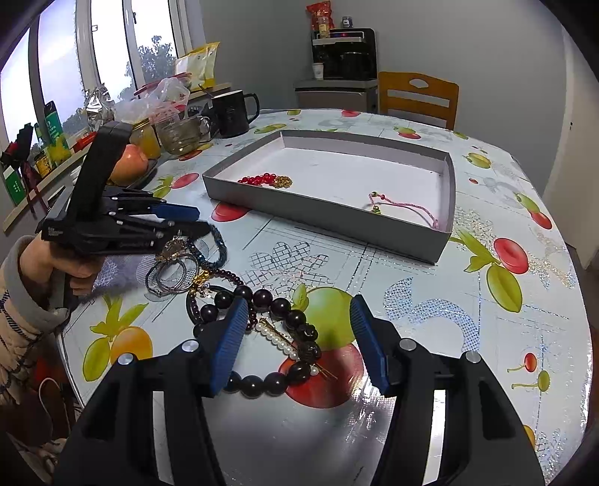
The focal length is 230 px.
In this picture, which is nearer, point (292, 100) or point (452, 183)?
point (452, 183)

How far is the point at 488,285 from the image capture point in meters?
0.148

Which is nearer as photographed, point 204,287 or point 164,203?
point 204,287

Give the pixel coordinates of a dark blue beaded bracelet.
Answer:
(221, 245)

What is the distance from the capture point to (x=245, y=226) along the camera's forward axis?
244mm

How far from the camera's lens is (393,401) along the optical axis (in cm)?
10.6

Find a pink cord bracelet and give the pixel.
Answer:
(419, 207)

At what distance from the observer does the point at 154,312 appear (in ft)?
0.563

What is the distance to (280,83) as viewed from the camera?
134.2 cm

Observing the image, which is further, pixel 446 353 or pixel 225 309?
pixel 225 309

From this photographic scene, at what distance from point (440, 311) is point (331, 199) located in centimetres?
16.8

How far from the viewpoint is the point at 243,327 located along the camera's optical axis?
111 millimetres

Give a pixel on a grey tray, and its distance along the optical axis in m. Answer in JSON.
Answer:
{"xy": [330, 219], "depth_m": 0.208}

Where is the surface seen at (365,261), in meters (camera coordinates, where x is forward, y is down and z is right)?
(0.190, 0.014, 0.059)

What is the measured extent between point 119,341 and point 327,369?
18.0 cm

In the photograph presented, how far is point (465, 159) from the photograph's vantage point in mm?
331

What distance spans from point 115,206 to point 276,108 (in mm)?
1554

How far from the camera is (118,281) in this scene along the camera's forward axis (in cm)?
20.4

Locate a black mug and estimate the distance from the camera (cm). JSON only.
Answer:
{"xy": [234, 112], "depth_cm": 47.9}

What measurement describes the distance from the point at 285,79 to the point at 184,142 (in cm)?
128.3

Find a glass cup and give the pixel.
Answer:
(183, 135)

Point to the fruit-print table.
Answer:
[505, 336]

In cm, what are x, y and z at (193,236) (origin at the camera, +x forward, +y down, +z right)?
(23.0, -0.9, -11.0)
